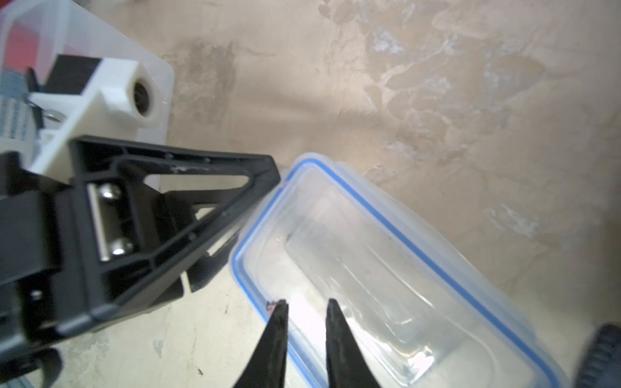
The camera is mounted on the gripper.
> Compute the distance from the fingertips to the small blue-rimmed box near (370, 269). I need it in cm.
7 centimetres
